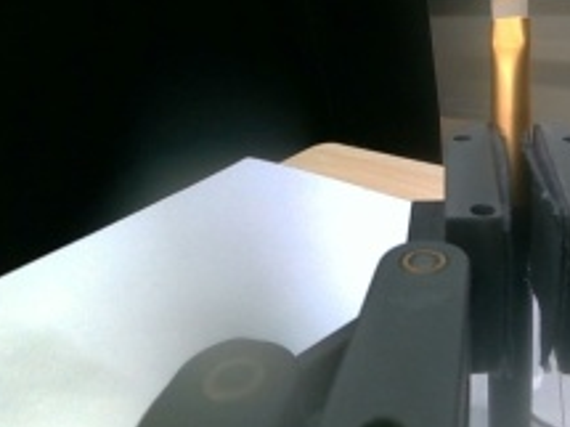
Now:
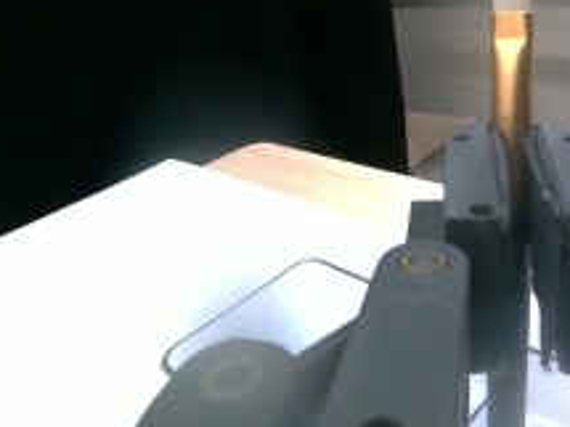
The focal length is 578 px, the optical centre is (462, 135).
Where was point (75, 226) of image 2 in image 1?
[175, 217]
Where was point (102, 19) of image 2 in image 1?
[152, 27]
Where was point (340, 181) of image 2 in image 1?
[413, 178]
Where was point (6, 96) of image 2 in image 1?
[65, 101]
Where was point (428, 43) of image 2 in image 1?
[458, 50]
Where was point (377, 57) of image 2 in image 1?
[414, 63]
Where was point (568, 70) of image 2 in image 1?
out of view
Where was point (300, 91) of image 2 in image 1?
[337, 97]
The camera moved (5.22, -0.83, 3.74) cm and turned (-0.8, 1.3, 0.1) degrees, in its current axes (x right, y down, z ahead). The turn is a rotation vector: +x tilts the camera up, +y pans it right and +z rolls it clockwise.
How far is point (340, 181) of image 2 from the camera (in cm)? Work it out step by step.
Match in image 1: (413, 178)
Lens distortion: small
Without the rotation = (413, 178) rotated by (0.8, -1.3, -0.1) degrees = (400, 170)
Disparity in x = 400 - 340 = 60 px
Pixels from centre = 400 - 462 = -62 px
Depth = (focal length * move right - pixels from centre * move ahead) / disparity = (578 * 5.22 - (-62) * 3.74) / 60 = (3017.16 - (-231.88)) / 60 = 3249.04 / 60 = 54.2 cm
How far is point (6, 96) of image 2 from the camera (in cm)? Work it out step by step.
Match in image 1: (65, 101)
Lens distortion: small
Without the rotation = (65, 101) rotated by (0.8, -1.3, -0.1) degrees = (45, 93)
Disparity in x = 45 - 6 = 39 px
Pixels from centre = 45 - 462 = -417 px
Depth = (focal length * move right - pixels from centre * move ahead) / disparity = (578 * 5.22 - (-417) * 3.74) / 39 = (3017.16 - (-1559.58)) / 39 = 4576.74 / 39 = 117.4 cm
